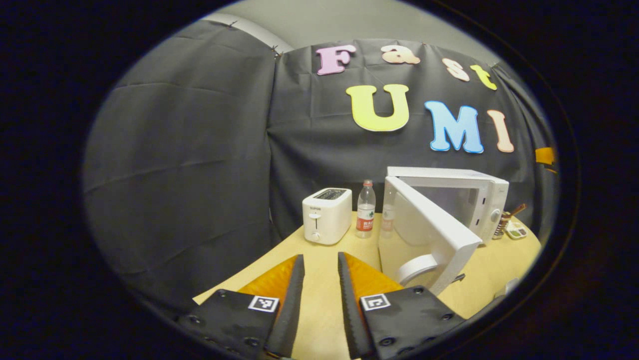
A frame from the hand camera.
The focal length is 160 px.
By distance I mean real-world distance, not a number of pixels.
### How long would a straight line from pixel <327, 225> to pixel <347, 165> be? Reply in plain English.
Straight-line distance, pixel <327, 225> to pixel <347, 165>: 0.427 metres.

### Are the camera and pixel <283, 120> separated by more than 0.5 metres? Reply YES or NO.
YES

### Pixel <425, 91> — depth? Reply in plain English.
The camera's distance to pixel <425, 91> comes out to 0.616 metres.

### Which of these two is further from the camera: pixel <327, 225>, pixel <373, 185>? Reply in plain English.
Between pixel <327, 225> and pixel <373, 185>, the one lying at greater depth is pixel <373, 185>.

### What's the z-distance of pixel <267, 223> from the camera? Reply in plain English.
Pixel <267, 223> sits 0.907 metres from the camera.

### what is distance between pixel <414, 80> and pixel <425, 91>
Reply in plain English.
Measured in 3D, the distance from pixel <414, 80> to pixel <425, 91> is 0.102 metres.

